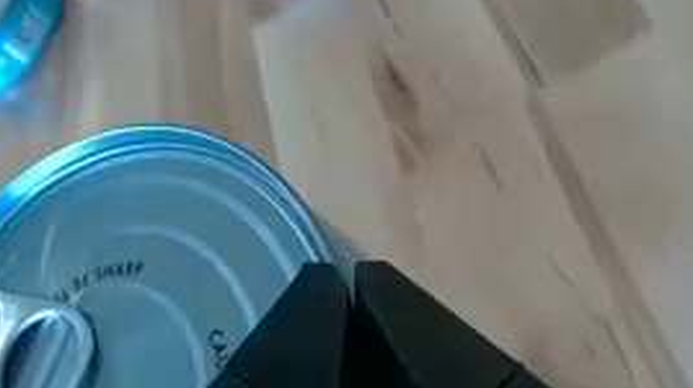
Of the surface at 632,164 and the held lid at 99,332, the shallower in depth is the held lid at 99,332.
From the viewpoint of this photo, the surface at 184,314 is 0.127 m away.
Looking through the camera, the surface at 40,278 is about 0.140 m away.
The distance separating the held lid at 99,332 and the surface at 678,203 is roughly 0.158 m.
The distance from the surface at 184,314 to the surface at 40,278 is 0.031 m.
